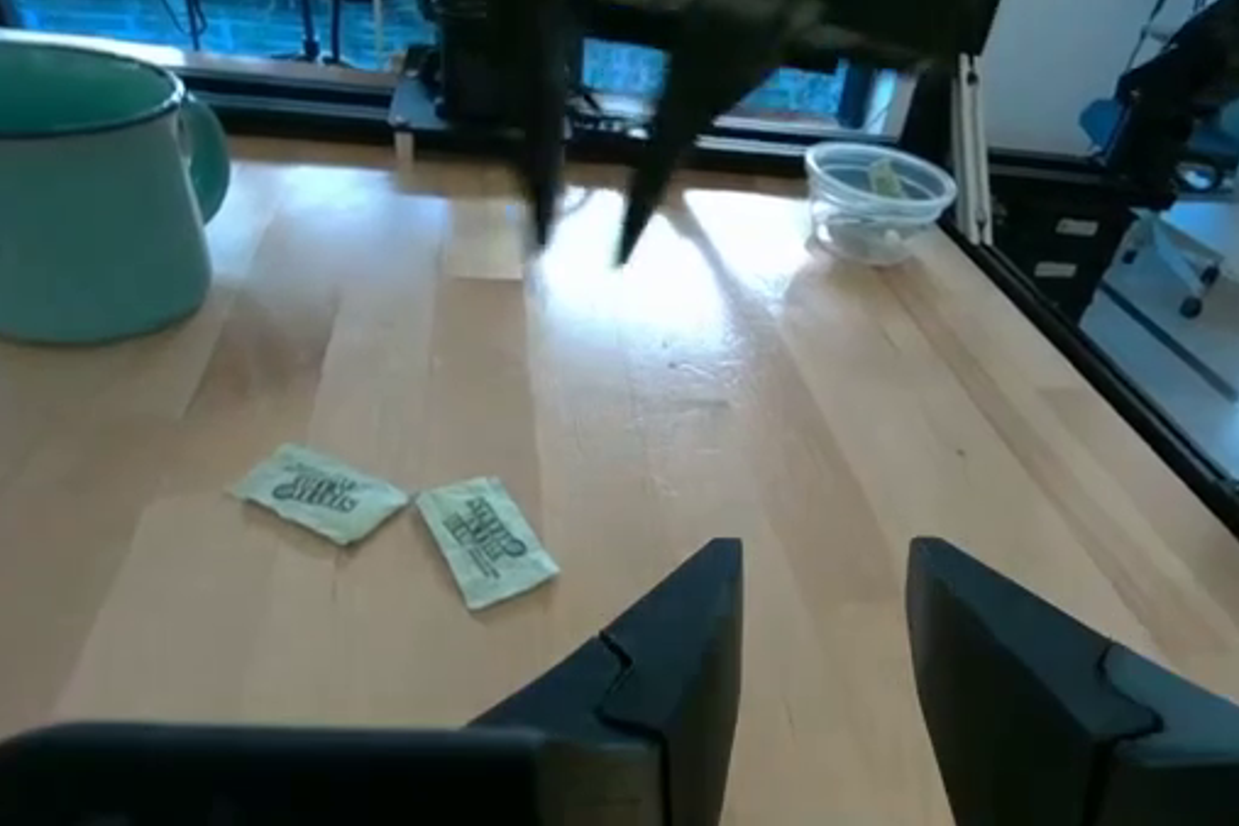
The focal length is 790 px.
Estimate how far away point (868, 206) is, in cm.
52.6
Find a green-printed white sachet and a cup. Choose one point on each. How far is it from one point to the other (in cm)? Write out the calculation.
Green-printed white sachet: pixel (306, 487), depth: about 30.4 cm
Cup: pixel (81, 145), depth: about 29.8 cm
Gap in the image plane: about 15.5 cm
Depth gap = 30.4 - 29.8 = 0.6 cm
Distance = sqrt(gap in the image plane^2 + depth gap^2) = sqrt(15.5^2 + 0.6^2) = 15.5 cm
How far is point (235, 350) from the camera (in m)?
0.36
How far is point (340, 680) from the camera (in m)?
0.24
